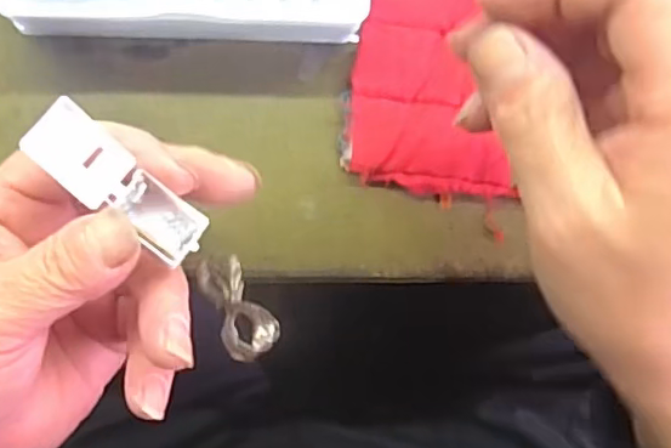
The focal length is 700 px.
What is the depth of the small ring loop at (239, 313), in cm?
24.5
